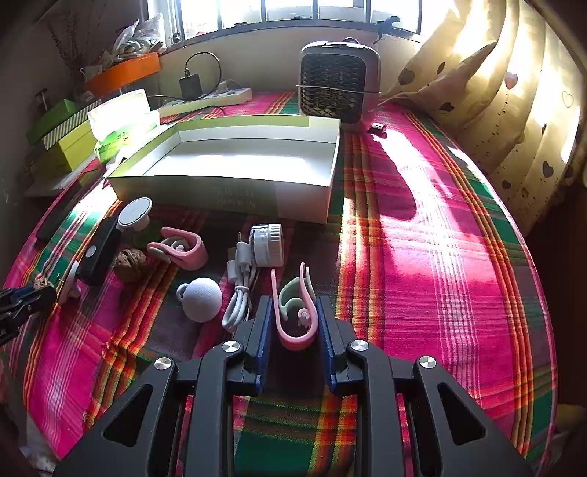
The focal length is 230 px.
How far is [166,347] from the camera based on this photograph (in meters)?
0.113

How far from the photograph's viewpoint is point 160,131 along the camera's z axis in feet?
1.096

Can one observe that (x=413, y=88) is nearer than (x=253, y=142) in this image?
No

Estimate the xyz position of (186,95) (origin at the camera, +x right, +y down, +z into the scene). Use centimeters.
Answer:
(-26.2, -37.7, 42.9)

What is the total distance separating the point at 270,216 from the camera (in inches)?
7.01

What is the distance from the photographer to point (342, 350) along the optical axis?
2.90 inches

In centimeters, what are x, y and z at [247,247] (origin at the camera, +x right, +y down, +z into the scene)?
(-2.8, 0.1, 14.0)

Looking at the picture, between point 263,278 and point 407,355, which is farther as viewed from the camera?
point 263,278

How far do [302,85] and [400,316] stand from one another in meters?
0.307

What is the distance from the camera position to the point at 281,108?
38.2cm

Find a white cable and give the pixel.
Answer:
(238,293)

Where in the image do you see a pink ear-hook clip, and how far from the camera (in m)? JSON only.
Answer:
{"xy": [295, 312], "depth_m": 0.118}

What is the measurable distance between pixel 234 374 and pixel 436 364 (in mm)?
72

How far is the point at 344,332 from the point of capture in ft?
0.286

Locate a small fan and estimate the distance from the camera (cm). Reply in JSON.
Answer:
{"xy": [339, 84], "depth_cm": 23.4}

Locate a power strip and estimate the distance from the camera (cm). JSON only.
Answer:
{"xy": [205, 103], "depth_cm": 42.5}

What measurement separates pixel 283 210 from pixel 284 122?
0.486ft

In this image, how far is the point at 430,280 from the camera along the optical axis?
0.136 m

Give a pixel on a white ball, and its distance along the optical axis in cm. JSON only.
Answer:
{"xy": [201, 298], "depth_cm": 11.2}

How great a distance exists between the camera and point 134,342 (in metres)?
0.112

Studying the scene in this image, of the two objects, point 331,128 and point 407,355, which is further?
point 331,128

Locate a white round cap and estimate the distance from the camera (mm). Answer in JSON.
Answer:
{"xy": [268, 244], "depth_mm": 132}

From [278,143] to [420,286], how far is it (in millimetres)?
225
